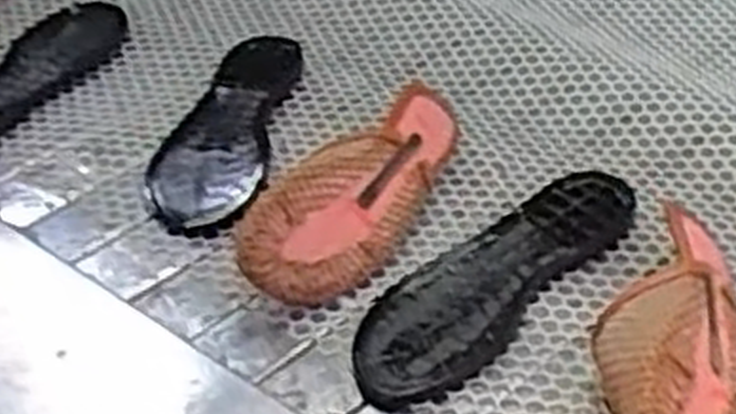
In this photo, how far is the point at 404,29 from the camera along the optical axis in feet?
3.678

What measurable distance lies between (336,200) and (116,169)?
0.707 feet

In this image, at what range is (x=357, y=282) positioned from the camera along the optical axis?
2.679 feet

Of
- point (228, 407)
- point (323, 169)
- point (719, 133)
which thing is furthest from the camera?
point (719, 133)

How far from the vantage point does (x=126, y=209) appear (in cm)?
91.7

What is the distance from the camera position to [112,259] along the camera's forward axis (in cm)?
87.2

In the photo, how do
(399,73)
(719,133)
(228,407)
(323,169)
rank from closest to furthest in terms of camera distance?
(228,407) < (323,169) < (719,133) < (399,73)

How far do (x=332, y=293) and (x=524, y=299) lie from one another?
0.127 m

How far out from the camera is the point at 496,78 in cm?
107.8

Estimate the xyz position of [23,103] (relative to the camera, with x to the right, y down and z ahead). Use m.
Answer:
(-0.267, -0.080, 0.988)

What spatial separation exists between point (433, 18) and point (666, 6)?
0.214 metres

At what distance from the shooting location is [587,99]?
1021 mm

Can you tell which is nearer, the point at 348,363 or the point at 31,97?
the point at 348,363

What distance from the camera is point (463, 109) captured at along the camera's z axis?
104.3cm

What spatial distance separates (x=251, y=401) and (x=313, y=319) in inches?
3.36

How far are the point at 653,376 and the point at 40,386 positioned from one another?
0.363 meters

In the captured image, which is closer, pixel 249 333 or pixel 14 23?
pixel 249 333

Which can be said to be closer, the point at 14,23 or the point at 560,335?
the point at 560,335

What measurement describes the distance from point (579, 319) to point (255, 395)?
21.7 centimetres

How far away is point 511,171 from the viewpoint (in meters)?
0.943

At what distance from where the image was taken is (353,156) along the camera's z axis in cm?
83.9

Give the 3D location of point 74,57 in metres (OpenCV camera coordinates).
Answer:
(-0.246, -0.125, 1.067)

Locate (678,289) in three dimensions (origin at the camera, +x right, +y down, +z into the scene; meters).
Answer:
(0.183, 0.048, 0.702)
